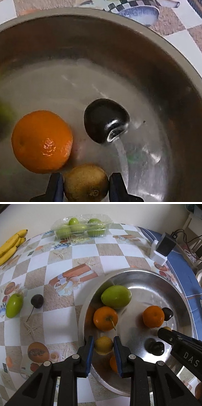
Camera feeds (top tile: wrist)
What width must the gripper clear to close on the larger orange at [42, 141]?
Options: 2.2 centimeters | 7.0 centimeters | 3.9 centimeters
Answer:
3.9 centimeters
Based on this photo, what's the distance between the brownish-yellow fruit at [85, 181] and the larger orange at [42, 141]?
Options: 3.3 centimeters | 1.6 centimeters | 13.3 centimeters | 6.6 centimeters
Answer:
3.3 centimeters
